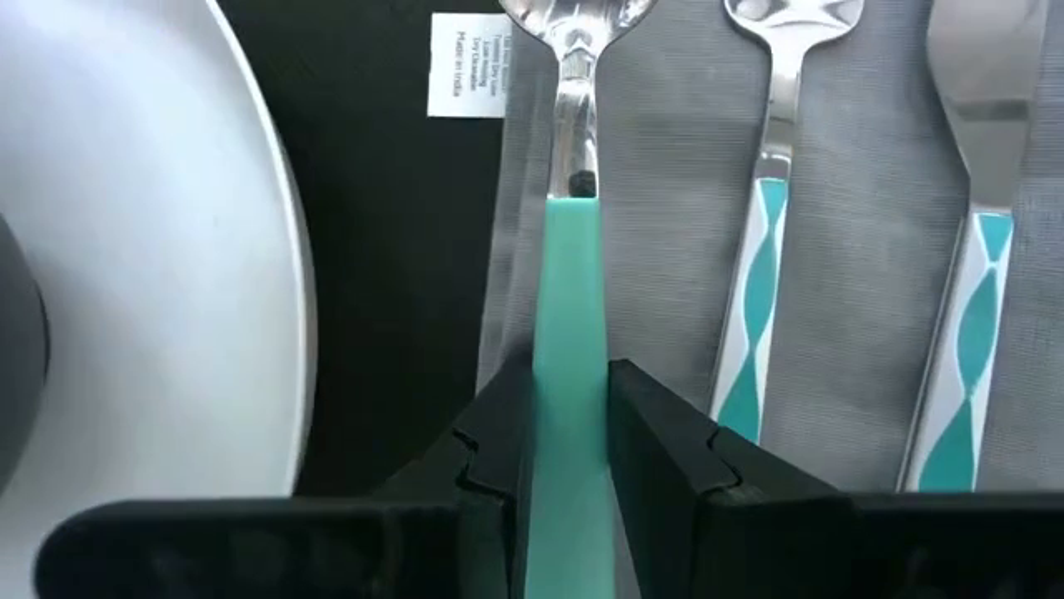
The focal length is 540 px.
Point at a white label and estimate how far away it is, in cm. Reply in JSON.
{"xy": [466, 67], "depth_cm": 13.1}
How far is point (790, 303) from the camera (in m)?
0.114
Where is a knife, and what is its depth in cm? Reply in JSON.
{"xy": [975, 250], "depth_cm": 10.5}
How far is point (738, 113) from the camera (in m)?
0.117
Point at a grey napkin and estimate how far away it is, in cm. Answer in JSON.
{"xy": [865, 198], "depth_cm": 11.3}
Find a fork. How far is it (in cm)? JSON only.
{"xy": [765, 250], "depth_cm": 11.2}
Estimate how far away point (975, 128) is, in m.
0.107
